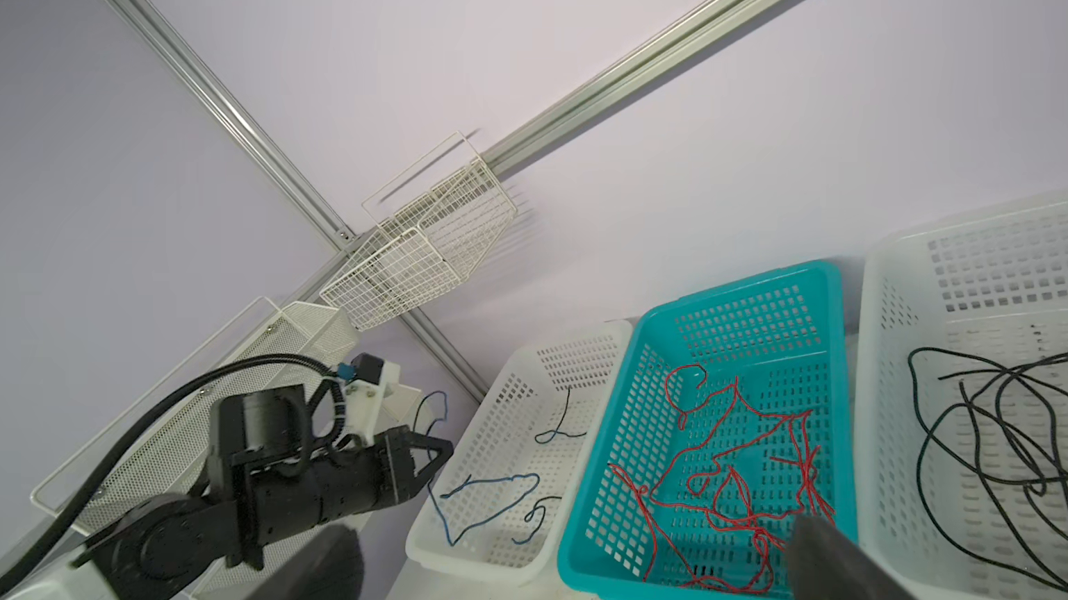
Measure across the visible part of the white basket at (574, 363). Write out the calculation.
True span ≈ 35.2 cm
Opposite edges: (465, 577), (580, 330)
Span in the image = √((580 − 465)² + (577 − 330)²) = 272 px
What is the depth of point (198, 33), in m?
0.697
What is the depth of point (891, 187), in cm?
47.7
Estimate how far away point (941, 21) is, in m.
0.386
